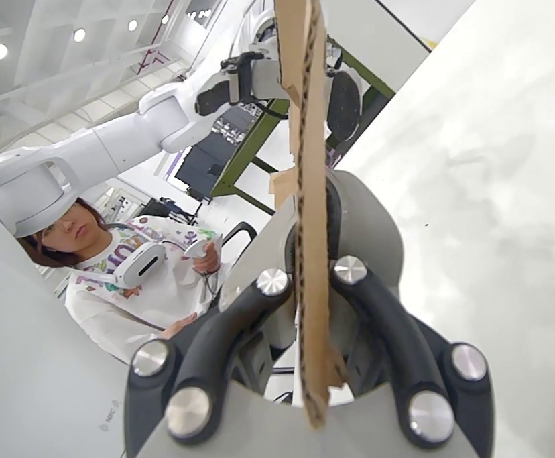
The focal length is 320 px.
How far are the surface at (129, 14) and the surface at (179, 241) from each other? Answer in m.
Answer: 6.78m
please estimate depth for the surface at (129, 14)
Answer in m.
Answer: 5.87m
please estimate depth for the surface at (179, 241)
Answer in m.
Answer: 1.07m
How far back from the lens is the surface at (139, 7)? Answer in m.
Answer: 5.92m
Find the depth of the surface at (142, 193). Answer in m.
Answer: 5.56m
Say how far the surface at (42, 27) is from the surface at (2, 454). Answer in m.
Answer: 6.07m
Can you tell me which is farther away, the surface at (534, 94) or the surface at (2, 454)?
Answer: the surface at (2, 454)
